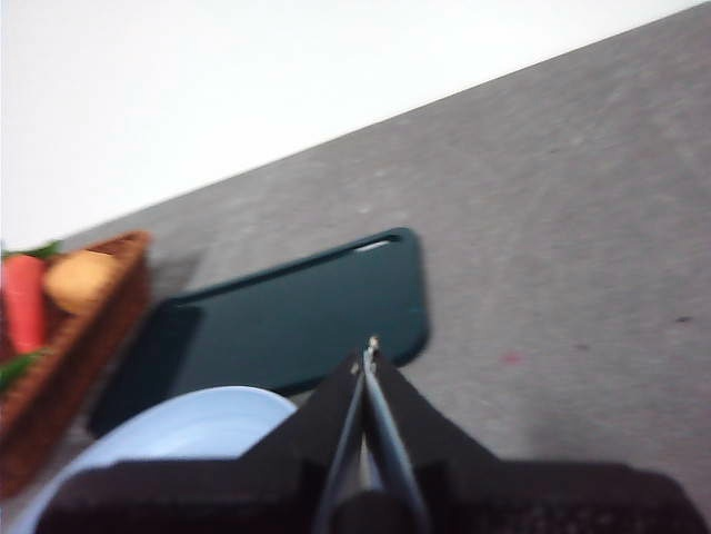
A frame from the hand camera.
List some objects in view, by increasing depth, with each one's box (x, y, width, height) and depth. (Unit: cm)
- light blue plate: [10, 386, 286, 148], 30.9 cm
- brown wicker basket: [0, 231, 150, 266], 34.4 cm
- dark green cutting board: [89, 228, 339, 207], 38.2 cm
- yellow potato: [43, 250, 74, 65], 47.4 cm
- red carrot: [2, 254, 44, 100], 49.2 cm

